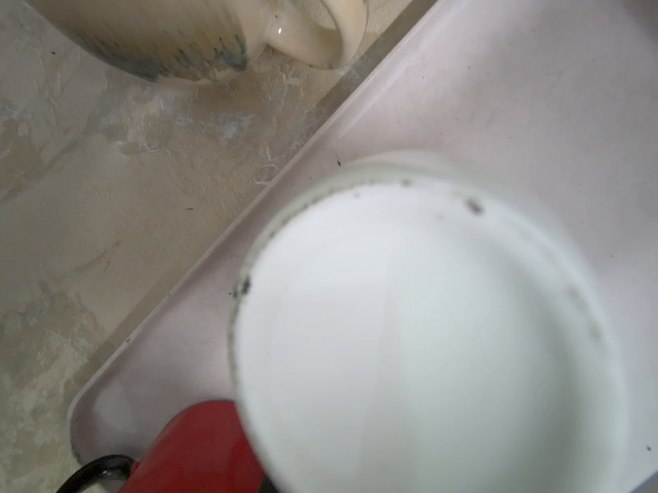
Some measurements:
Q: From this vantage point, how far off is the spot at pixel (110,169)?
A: 5.7 inches
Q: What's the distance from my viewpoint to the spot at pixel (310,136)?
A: 5.4 inches
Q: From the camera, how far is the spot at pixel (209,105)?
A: 5.3 inches
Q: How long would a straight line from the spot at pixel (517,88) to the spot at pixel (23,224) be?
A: 10.6 inches
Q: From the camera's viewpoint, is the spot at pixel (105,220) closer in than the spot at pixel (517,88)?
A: no
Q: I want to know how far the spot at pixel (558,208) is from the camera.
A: 5.4 inches
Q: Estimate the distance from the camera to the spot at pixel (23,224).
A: 6.0 inches
